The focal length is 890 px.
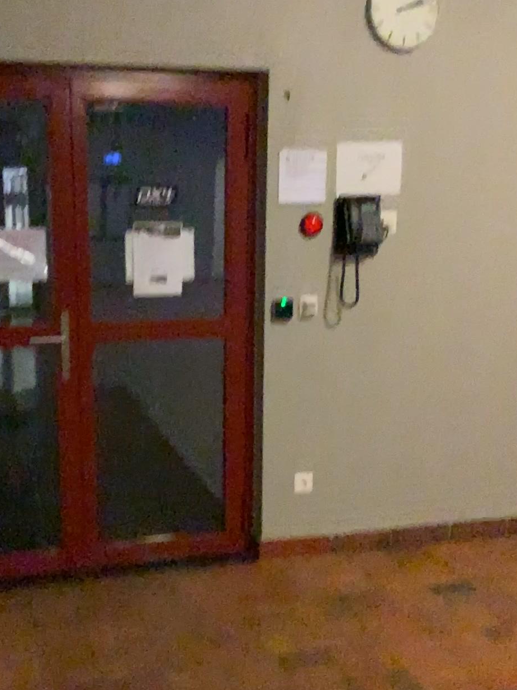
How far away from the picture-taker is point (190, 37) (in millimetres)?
3566

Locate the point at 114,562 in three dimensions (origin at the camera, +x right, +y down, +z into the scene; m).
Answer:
(-0.63, 0.96, 3.89)

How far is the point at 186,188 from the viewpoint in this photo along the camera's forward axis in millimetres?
4695

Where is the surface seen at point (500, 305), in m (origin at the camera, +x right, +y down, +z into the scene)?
(1.11, -0.18, 4.19)

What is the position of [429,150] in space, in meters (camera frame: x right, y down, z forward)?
(0.74, -0.84, 3.96)

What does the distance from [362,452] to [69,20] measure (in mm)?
2207

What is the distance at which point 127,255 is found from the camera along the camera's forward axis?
377 centimetres

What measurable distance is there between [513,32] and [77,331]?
228 cm

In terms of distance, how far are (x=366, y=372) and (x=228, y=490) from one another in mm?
810

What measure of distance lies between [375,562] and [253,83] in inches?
84.3

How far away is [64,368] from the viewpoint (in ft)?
12.2

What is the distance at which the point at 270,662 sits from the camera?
10.2 feet

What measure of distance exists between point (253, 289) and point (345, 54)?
104cm

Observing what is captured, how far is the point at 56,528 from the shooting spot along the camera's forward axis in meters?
4.03

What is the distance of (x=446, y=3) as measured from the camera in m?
3.87

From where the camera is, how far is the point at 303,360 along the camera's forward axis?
3.92 meters

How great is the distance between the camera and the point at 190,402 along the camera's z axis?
495cm

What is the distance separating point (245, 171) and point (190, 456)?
185cm
